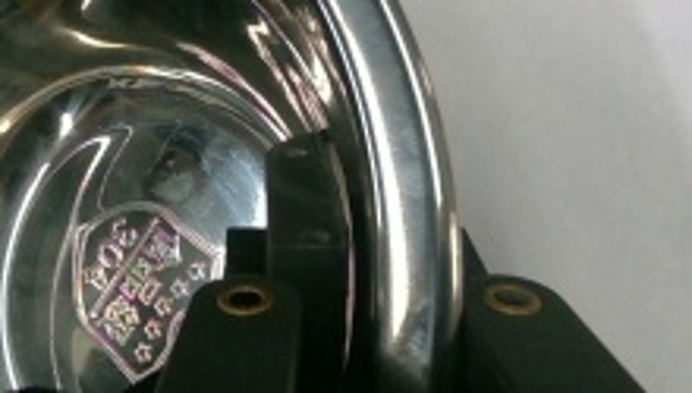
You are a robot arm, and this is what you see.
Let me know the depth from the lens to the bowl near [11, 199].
152 millimetres
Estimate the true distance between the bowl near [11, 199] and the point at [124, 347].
50 millimetres
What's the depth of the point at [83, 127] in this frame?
146 millimetres
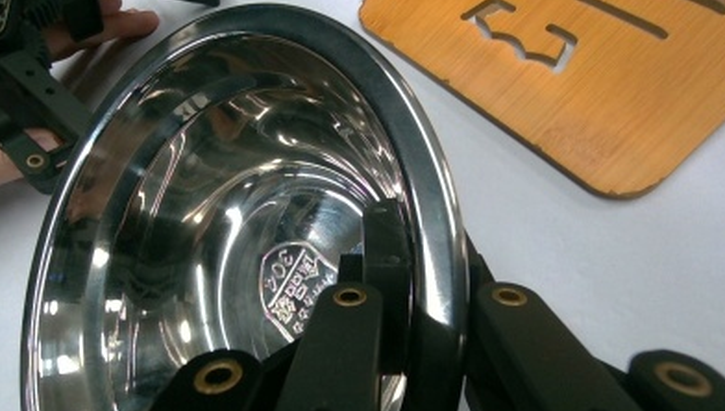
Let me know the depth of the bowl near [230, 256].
158 millimetres
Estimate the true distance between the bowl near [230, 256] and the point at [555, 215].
119 millimetres
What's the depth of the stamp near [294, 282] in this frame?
134 millimetres
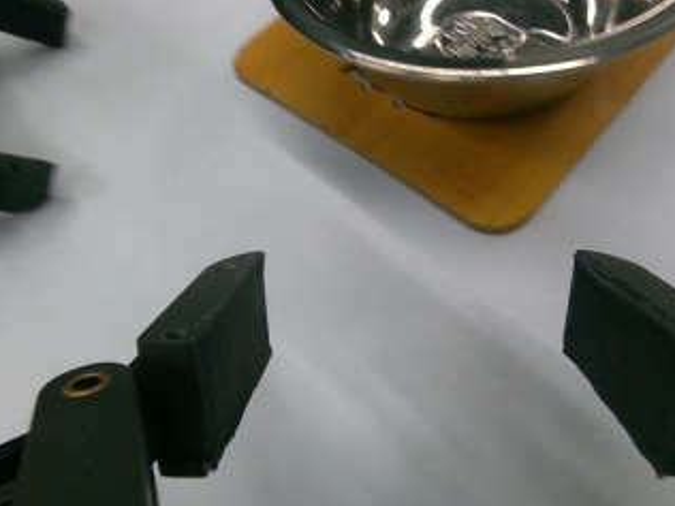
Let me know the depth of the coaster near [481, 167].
149 millimetres
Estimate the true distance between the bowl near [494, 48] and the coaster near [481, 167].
55 millimetres
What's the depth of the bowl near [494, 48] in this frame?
169 millimetres
